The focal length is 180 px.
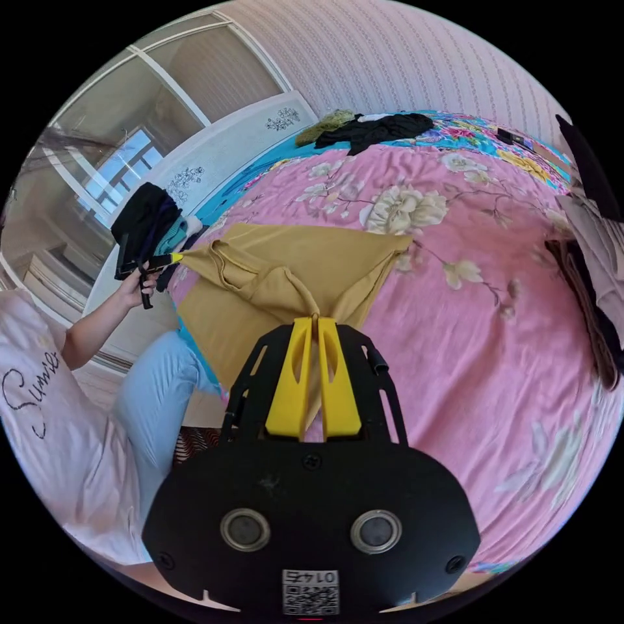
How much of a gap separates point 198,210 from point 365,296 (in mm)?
1488

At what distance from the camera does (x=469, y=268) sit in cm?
19.7

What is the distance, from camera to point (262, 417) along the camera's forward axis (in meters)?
0.061

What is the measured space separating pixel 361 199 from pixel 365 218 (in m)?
0.088

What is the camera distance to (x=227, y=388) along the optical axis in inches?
11.71

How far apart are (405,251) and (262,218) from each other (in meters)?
0.458

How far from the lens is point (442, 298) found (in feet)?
0.646

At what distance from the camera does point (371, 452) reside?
0.149ft

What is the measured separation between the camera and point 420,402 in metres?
0.166

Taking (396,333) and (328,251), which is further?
(328,251)

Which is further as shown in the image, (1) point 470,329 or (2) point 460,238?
(2) point 460,238

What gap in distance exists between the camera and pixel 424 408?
16.2 cm

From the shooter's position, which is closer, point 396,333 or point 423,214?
point 396,333

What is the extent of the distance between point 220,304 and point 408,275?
40.0cm

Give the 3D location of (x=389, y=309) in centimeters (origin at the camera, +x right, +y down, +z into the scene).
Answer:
(10.2, -1.1, 22.6)

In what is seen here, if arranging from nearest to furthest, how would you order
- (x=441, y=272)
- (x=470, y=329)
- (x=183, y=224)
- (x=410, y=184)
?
(x=470, y=329) < (x=441, y=272) < (x=410, y=184) < (x=183, y=224)

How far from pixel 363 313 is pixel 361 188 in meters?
0.385

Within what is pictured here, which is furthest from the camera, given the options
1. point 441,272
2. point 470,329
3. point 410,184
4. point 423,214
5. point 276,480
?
point 410,184

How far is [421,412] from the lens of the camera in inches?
6.34

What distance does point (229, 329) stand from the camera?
0.355 metres

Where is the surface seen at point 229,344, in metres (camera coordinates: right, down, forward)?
(-0.165, 0.053, 0.340)

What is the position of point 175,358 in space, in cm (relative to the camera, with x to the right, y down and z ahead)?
(-44.7, 13.1, 49.3)

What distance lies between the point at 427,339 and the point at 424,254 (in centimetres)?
13.8
